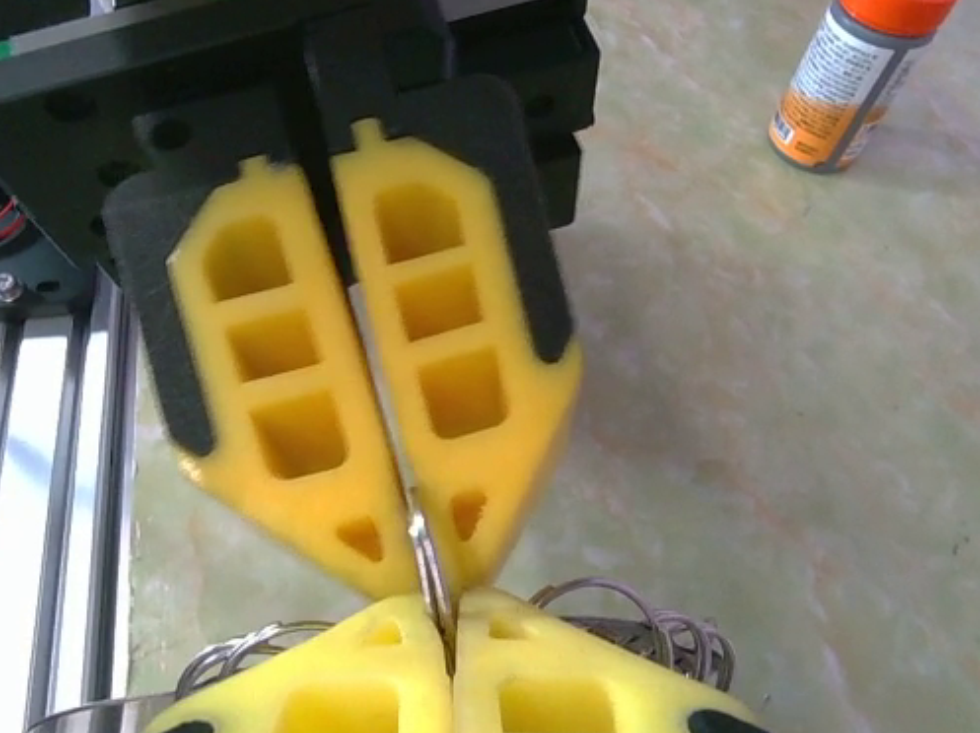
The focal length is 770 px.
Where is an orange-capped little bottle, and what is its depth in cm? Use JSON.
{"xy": [848, 54], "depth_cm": 38.6}
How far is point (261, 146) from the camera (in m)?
0.106
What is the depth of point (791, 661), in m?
0.285
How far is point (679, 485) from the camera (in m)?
0.325
